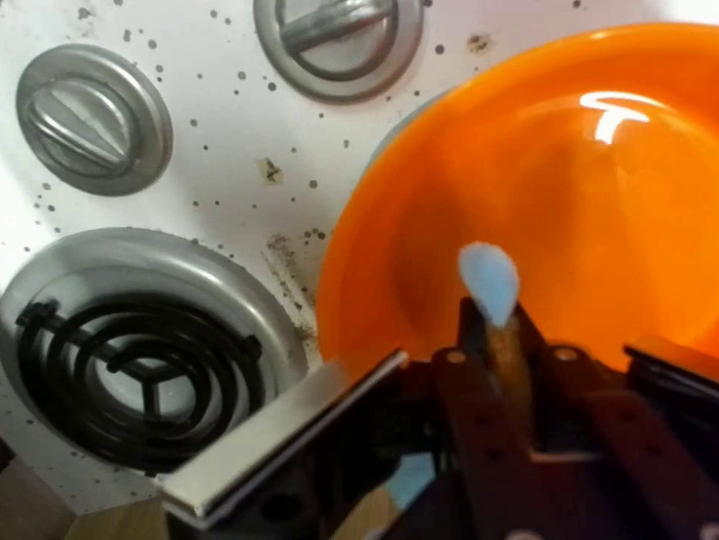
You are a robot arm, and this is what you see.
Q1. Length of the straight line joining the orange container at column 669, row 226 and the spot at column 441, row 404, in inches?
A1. 4.6

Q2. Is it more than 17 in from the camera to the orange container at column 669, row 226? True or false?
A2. False

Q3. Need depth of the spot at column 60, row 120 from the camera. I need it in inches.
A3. 7.4

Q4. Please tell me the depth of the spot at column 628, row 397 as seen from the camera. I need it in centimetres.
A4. 9.9

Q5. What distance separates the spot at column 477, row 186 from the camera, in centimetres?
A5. 18.2

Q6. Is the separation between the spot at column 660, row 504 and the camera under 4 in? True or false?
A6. True

